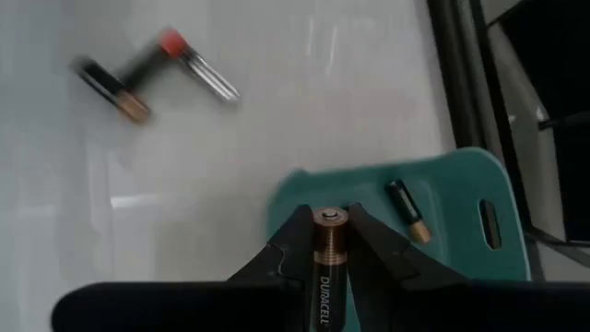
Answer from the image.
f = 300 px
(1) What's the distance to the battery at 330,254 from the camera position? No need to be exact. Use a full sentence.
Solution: In this image, the depth of the battery at 330,254 is roughly 9 cm.
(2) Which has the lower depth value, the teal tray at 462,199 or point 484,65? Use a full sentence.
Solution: Of the teal tray at 462,199 and point 484,65, nearest the camera position is the teal tray at 462,199.
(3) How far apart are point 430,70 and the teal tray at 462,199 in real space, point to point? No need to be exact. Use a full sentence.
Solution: The vector from point 430,70 to the teal tray at 462,199 has a length of 11 cm.
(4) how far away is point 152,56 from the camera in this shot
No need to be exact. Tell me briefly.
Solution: The distance between the lens and point 152,56 is 19 cm.
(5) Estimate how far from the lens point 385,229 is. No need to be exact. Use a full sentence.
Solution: Seen from the camera, point 385,229 lies at a depth of 8 cm.
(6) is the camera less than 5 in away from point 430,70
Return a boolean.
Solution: False
